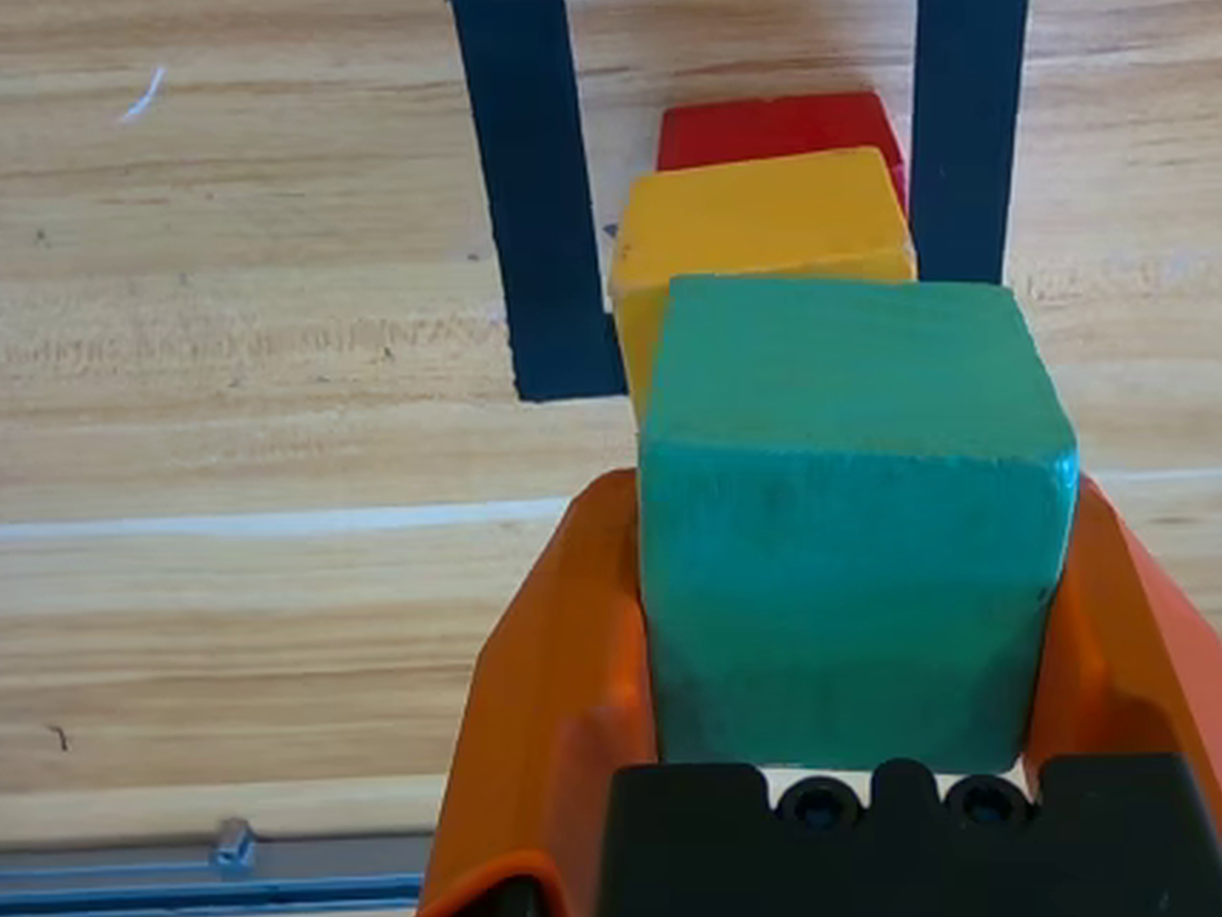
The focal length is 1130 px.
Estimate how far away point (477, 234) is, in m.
0.221
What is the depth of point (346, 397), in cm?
24.0
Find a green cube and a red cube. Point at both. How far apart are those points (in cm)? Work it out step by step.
Green cube: pixel (853, 522), depth ≈ 10.7 cm
Red cube: pixel (779, 132), depth ≈ 19.2 cm
Offset across the image ≈ 6.1 cm
Depth offset = 19.2 - 10.7 = 8.5 cm
Total distance = √(offset across the image² + depth offset²) = √(6.1² + 8.5²) = 10.5 cm
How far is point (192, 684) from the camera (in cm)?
28.6
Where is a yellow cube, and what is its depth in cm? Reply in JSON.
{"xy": [761, 240], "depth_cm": 14.6}
